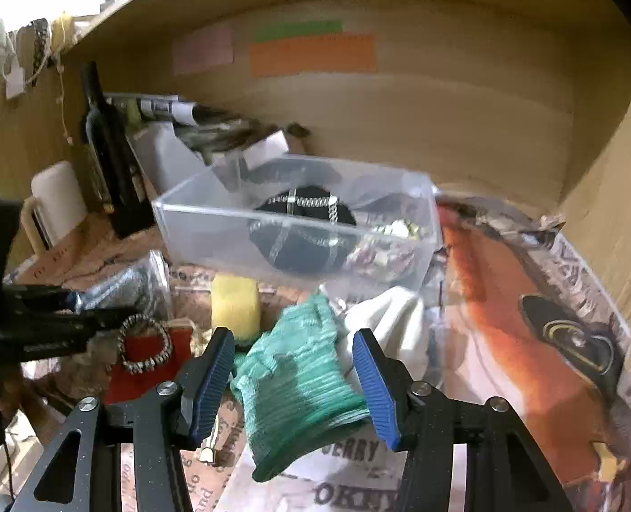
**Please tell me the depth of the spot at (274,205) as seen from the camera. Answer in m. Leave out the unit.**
0.29

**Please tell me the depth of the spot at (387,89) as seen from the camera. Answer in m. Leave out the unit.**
0.34

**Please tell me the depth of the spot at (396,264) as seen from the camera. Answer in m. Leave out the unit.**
0.20

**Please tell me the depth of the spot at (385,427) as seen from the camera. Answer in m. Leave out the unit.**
0.07

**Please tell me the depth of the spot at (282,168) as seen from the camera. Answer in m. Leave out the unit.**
0.36

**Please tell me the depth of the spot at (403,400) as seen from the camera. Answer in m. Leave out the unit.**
0.07

